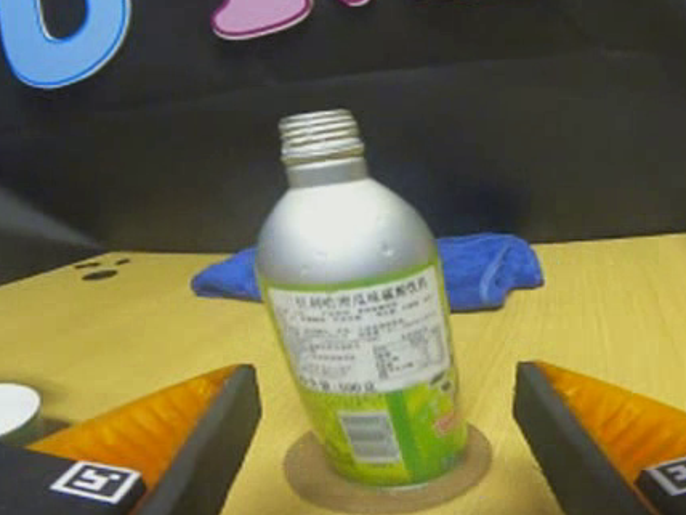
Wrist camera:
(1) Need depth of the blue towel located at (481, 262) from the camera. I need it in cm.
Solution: 45.4 centimetres.
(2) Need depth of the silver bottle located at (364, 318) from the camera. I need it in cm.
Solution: 17.8 centimetres.
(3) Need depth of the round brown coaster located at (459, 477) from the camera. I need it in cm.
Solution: 20.9 centimetres.
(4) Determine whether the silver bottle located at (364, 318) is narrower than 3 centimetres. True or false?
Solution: False.
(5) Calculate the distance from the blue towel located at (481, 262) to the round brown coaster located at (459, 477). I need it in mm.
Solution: 265 millimetres.
